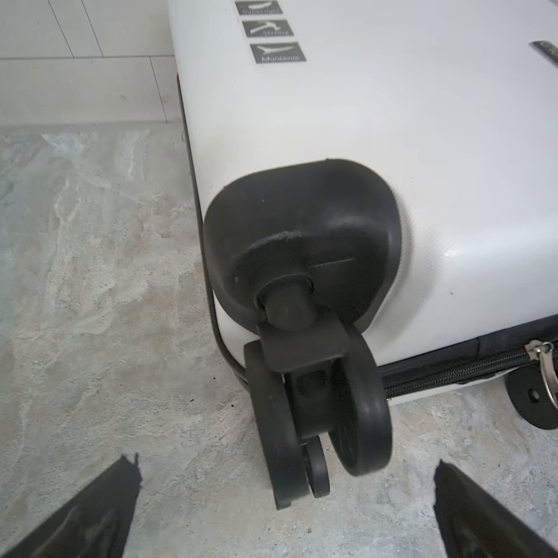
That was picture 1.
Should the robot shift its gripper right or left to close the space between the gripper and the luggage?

right

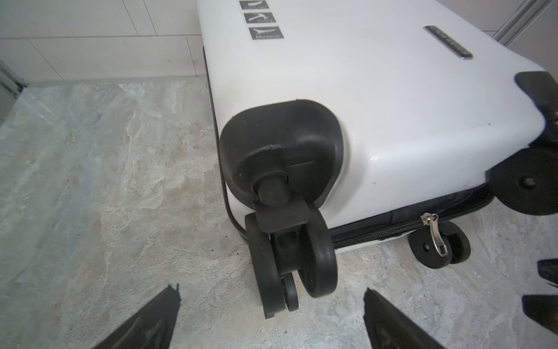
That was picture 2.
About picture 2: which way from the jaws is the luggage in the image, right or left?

right

